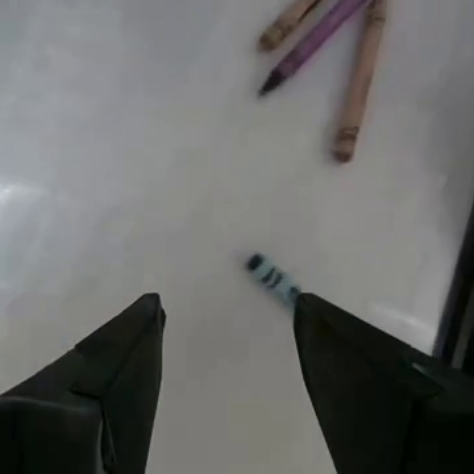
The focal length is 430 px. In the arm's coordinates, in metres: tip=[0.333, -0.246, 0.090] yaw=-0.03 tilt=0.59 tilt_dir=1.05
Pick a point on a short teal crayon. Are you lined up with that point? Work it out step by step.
Short teal crayon: pixel (271, 279)
Going straight down, the gripper lands at: (162, 314)
Error right in the image ≈ 0.049 m
Error up in the image ≈ 0.015 m
Image right, in the arm's axes = (cos(yaw), sin(yaw)) = (cos(-0.03), sin(-0.03)) = (1.000, -0.030)
Image up, in the arm's axes = (-sin(yaw), cos(yaw)) = (0.030, 1.000)
Move = error right × image right + error up × image up = 0.049 × (1.000, -0.030) + 0.015 × (0.030, 1.000) = (0.049, 0.014) m
Goal = tip + move = (0.333, -0.246) + (0.049, 0.014) = (0.382, -0.232) m
Distance to move = √(0.049² + 0.014²) = 0.051 m
Lined up (within 0.02 m)? 0.051 ≥ 0.02, so no
